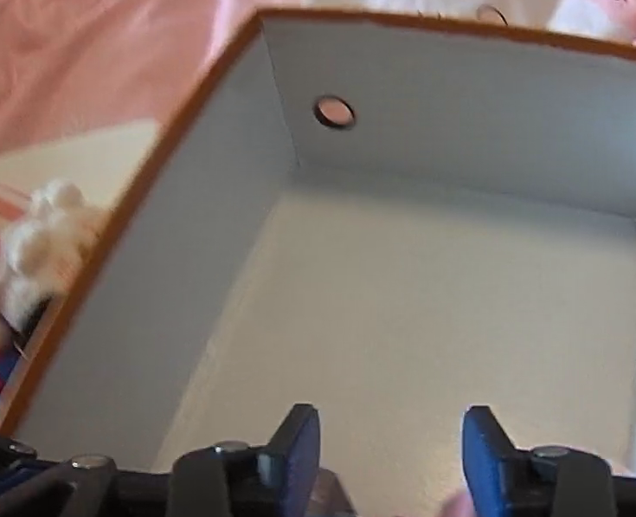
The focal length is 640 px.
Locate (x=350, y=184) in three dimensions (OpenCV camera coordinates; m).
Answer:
(0.019, -0.043, 0.380)

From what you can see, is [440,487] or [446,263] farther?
[446,263]

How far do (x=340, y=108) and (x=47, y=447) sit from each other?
0.23 metres

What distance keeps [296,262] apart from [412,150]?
0.294 ft

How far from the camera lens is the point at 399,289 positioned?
334mm

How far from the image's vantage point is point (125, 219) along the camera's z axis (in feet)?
0.81

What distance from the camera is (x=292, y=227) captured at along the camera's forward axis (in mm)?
369

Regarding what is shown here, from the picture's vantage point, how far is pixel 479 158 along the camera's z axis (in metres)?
0.34

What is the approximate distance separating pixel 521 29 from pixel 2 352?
303 millimetres

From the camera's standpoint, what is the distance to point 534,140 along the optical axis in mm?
317

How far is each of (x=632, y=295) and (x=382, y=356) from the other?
13.4 cm

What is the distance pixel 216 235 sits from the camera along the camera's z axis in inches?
12.57

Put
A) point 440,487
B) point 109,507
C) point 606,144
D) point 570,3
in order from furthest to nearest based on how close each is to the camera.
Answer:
point 570,3, point 606,144, point 440,487, point 109,507

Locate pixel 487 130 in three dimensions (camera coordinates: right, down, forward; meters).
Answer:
(0.087, -0.067, 0.325)

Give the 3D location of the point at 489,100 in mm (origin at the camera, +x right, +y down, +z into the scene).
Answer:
(84, -80, 308)

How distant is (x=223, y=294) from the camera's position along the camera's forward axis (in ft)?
1.11

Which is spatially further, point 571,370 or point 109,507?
point 571,370

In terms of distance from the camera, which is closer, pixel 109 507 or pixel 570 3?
pixel 109 507

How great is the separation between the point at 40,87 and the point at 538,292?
1.186ft

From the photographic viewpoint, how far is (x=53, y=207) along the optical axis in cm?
31.7

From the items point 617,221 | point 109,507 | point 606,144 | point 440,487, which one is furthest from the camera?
point 617,221

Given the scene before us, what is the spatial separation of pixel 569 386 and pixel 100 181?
27.7 centimetres

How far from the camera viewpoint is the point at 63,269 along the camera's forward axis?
0.987 feet
